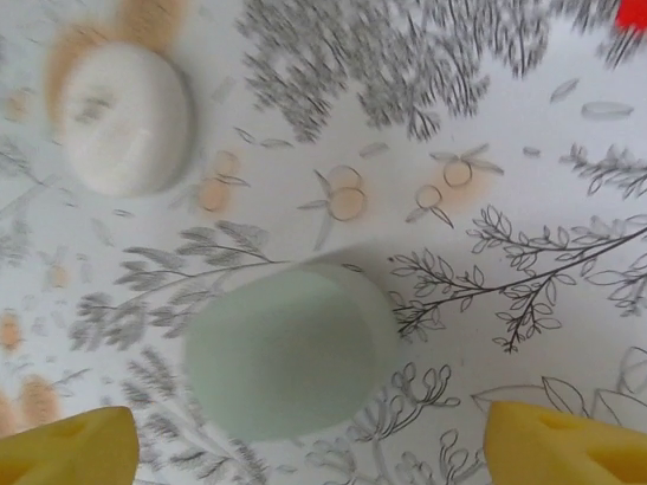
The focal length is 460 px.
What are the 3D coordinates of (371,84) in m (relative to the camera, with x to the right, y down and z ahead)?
(0.013, -0.042, 0.125)

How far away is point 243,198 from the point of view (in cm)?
14.5

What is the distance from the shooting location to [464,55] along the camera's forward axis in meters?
0.114

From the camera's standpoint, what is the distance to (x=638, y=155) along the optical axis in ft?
0.327

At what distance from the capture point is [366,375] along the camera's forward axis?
0.347 ft

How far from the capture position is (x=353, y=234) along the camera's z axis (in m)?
0.129

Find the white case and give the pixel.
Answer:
(123, 118)

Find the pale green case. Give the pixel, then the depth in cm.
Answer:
(291, 350), 11.1 cm

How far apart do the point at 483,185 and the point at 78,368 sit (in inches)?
6.78

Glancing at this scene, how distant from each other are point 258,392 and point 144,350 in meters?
0.072

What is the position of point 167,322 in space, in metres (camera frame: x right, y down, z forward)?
(-0.056, 0.029, 0.162)

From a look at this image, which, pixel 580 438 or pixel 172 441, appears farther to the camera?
pixel 172 441

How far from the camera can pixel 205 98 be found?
0.149m

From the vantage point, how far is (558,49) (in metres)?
0.105

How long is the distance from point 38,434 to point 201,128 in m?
0.103

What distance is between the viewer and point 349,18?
12.6cm

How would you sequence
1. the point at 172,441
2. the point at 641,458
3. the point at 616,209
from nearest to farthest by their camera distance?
the point at 641,458 < the point at 616,209 < the point at 172,441

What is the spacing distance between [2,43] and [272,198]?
155 millimetres

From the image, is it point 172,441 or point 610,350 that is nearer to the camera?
point 610,350
